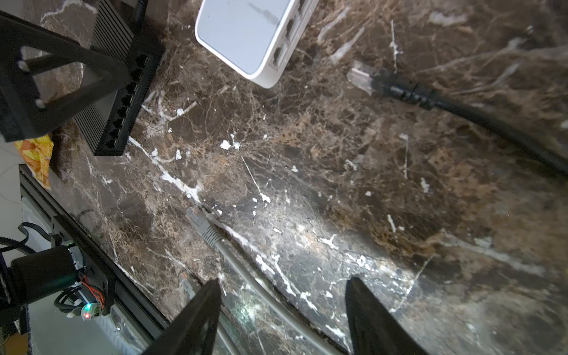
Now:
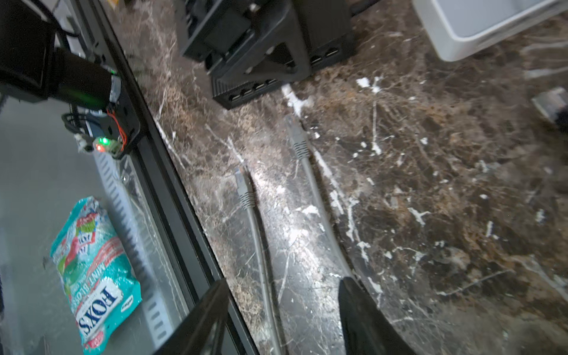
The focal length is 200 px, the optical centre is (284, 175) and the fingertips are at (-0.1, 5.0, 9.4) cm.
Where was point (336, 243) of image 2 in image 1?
[285, 304]
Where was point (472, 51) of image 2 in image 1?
[282, 67]
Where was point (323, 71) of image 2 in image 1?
[195, 153]
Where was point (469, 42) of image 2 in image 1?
[264, 71]
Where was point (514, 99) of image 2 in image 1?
[338, 87]
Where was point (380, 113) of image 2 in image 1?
[251, 164]
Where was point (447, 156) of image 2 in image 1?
[319, 172]
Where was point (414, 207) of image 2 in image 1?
[322, 236]
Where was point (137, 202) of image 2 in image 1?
[136, 344]
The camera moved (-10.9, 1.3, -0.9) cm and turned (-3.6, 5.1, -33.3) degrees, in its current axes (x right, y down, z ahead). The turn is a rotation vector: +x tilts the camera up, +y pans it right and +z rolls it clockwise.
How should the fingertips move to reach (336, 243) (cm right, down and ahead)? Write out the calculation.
In image 1: (285, 304)
Lens distortion: small
With the camera's turn undone = (285, 304) rotated by (3.6, -5.1, 33.3) degrees = (202, 265)
Shift in x = 202 - 336 = -134 px
Pixels from centre = 202 - 284 = -82 px
Depth = (focal length * move right - pixels from centre * move ahead) / shift = (200 * (-10.9) - (-82) * (-0.9)) / (-134) = (-2180 - 73.8) / (-134) = -2253.8 / (-134) = 16.8 cm
Right of the camera ≈ 4.4 cm
Down from the camera ≈ 5.3 cm
Offset = (right, down, depth) - fingertips = (4.4, 5.3, 16.8) - (-0.1, 5.0, 9.4) = (4.5, 0.3, 7.4) cm
Between the fingers? no
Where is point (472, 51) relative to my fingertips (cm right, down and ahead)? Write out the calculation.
In image 1: (282, 67)
Lens distortion: small
With the camera's turn undone = (282, 67) rotated by (3.6, -5.1, 33.3) degrees = (330, 64)
Shift in x = 330 - 472 = -142 px
Pixels from centre = 330 - 284 = 46 px
Depth = (focal length * move right - pixels from centre * move ahead) / shift = (200 * (-10.9) - 46 * (-0.9)) / (-142) = (-2180 - (-41.4)) / (-142) = -2138.6 / (-142) = 15.1 cm
Right of the camera ≈ 14.3 cm
Down from the camera ≈ -8.8 cm
Offset = (right, down, depth) - fingertips = (14.3, -8.8, 15.1) - (-0.1, 5.0, 9.4) = (14.4, -13.8, 5.7) cm
Between the fingers? no
